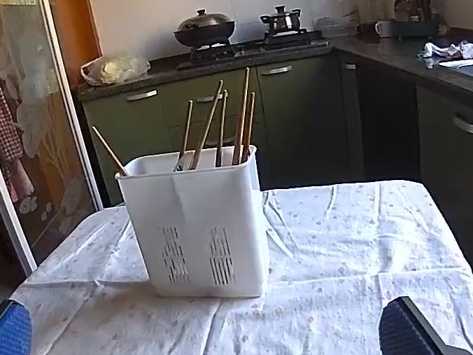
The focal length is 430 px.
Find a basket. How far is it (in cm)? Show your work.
Position in the image: (197, 223)
Edge pixels: (135, 234), (264, 218)
Size in the image = √((264 − 135)² + (234 − 218)²) = 130 px
Actual size ≈ 14.1 cm
Distance from the camera = focal length × actual size / size in the image = 430 × 14.1 / 130 = 46.6 cm
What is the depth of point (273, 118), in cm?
205.8
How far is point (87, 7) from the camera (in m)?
2.392
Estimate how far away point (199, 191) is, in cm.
42.5
